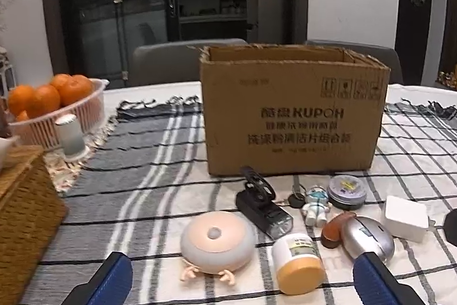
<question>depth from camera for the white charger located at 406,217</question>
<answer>around 272mm</answer>
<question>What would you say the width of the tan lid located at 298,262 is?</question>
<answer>around 39mm</answer>
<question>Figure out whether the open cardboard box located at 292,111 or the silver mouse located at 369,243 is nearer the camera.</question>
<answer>the silver mouse</answer>
